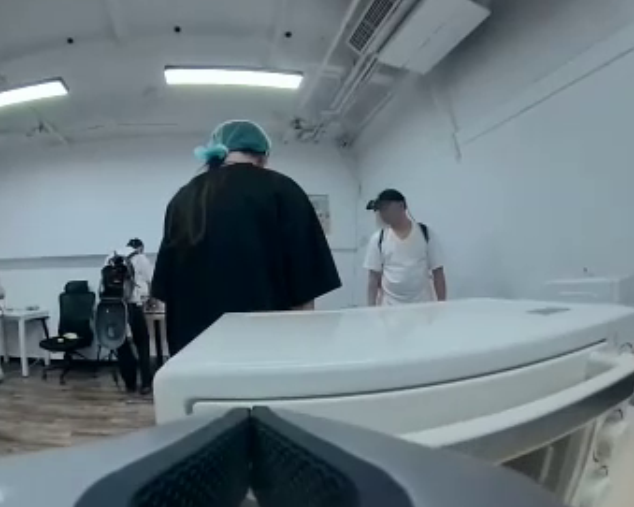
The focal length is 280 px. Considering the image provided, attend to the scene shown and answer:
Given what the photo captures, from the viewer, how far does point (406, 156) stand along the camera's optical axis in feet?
10.52

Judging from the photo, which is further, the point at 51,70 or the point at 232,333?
the point at 51,70

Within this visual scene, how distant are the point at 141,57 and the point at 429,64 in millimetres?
2823

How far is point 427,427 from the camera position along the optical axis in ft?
0.52

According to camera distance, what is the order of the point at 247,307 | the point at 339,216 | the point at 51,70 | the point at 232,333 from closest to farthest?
1. the point at 232,333
2. the point at 247,307
3. the point at 51,70
4. the point at 339,216

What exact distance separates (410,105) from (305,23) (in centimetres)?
142.5

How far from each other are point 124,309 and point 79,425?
1059 millimetres

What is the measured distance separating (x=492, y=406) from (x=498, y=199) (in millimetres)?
2474

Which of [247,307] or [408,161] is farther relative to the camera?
[408,161]

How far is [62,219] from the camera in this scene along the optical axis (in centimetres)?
273.8

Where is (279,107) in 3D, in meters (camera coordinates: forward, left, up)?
(3.451, 0.424, 1.914)

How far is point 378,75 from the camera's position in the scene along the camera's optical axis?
9.736ft

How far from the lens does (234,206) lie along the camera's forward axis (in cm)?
66.1

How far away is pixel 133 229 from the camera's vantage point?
311.4 centimetres

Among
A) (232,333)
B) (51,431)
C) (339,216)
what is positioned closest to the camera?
(232,333)

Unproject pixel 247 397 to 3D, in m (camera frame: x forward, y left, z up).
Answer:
(0.145, 0.037, -0.082)

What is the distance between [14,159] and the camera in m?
2.43

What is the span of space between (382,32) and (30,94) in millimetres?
3155

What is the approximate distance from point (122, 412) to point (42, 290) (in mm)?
2354

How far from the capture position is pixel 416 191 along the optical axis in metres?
3.11

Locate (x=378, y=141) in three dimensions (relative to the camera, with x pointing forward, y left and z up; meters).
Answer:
(3.674, -0.848, 1.472)

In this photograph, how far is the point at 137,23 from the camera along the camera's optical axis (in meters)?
1.86

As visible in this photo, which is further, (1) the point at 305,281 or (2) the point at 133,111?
(2) the point at 133,111
